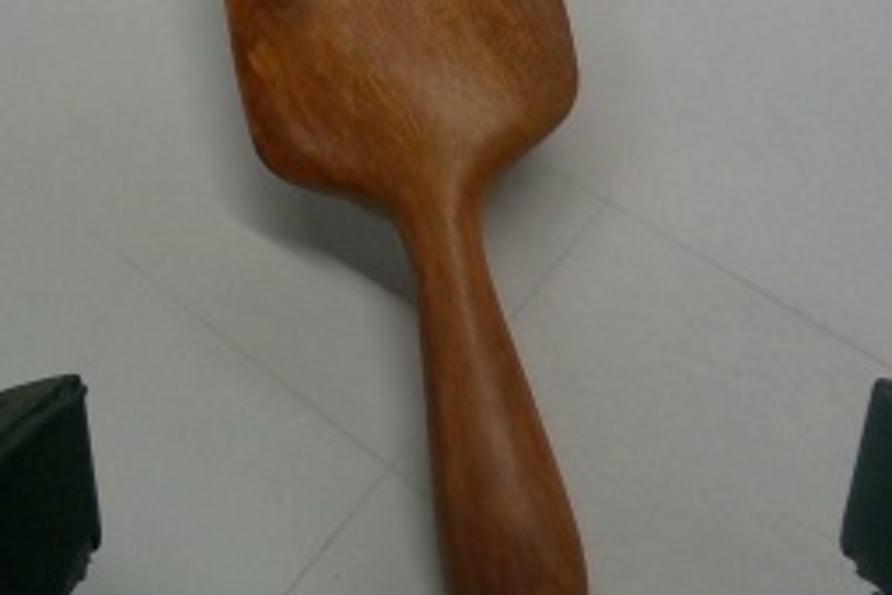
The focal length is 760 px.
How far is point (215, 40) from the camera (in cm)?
23.8
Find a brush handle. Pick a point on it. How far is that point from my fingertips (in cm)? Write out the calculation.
Where the fingertips would meet: at (457, 407), depth ≈ 11.2 cm
Brush handle: at (505, 516), depth ≈ 15.6 cm
Ahead = object depth - fingertip depth = 15.6 - 11.2 = 4.4 cm
Right of the fingertips ≈ 1.3 cm
Down from the fingertips ≈ 2.5 cm
Straight-line distance = √(ahead² + right² + down²) = √(4.4² + 1.3² + 2.5²) = 5.2 cm
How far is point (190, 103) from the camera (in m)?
0.230
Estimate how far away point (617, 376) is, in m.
0.187
